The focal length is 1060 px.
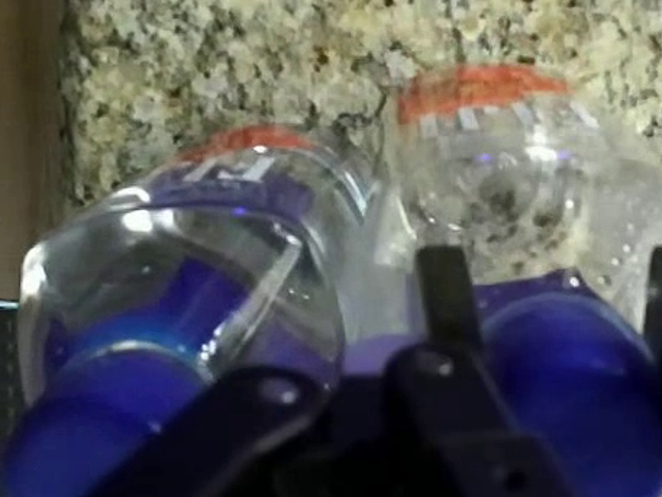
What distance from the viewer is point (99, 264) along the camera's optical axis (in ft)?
0.651

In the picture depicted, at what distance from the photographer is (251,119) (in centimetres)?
32.7

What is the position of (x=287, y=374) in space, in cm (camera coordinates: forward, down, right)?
(12.2, 1.4, -0.5)

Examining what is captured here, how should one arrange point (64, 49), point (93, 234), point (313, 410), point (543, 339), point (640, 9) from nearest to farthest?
point (313, 410), point (543, 339), point (93, 234), point (640, 9), point (64, 49)

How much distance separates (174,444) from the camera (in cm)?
11.1

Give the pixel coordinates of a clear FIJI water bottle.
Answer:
(507, 180)

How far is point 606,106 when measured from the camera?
1.032 feet

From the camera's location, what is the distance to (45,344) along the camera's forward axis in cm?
19.2

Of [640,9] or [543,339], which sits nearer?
[543,339]

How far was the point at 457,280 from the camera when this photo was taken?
0.501ft

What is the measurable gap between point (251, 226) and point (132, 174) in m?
0.142

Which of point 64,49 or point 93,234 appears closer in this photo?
point 93,234

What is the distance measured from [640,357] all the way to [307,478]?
58 millimetres

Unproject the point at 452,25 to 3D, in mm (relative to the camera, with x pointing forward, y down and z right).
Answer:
(314, -67, 36)

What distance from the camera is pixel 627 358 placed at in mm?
147

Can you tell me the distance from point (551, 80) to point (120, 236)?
161 mm

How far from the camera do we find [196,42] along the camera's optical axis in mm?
323
